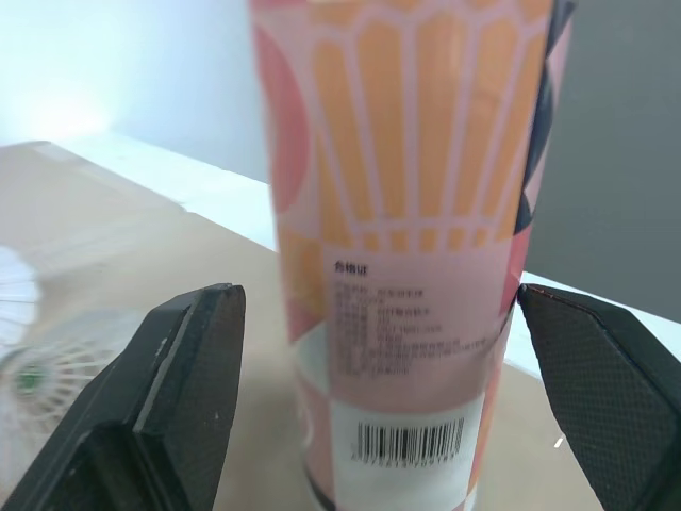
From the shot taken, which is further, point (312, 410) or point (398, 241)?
point (312, 410)

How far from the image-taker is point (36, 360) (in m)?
0.171

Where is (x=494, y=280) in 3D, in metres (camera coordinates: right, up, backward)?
(0.028, -0.004, -0.076)

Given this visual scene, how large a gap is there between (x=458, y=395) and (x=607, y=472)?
0.027 meters

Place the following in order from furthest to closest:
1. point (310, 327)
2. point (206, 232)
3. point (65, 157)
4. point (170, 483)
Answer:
point (65, 157) > point (206, 232) > point (310, 327) > point (170, 483)

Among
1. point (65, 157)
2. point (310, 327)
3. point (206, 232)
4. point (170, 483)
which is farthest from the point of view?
point (65, 157)

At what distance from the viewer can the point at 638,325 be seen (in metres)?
0.073

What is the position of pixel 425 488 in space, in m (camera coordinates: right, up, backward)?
(0.019, -0.051, -0.093)

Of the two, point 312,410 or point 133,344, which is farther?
point 312,410

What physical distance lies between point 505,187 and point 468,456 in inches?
2.52

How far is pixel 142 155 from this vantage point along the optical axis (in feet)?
1.493

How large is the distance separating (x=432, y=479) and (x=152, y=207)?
30.4cm

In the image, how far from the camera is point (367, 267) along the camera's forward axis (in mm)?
69

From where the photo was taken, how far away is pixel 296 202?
0.240ft

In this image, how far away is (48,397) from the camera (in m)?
0.155

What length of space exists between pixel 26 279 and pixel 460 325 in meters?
0.227

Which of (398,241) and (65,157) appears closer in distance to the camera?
(398,241)

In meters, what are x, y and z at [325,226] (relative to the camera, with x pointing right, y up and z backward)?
(-0.003, 0.005, -0.070)

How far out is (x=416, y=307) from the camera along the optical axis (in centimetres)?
7.0

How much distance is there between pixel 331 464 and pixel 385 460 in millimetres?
15

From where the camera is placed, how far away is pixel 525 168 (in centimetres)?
6.8

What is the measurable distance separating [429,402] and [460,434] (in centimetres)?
1.6

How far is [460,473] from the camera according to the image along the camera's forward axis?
9.7 centimetres
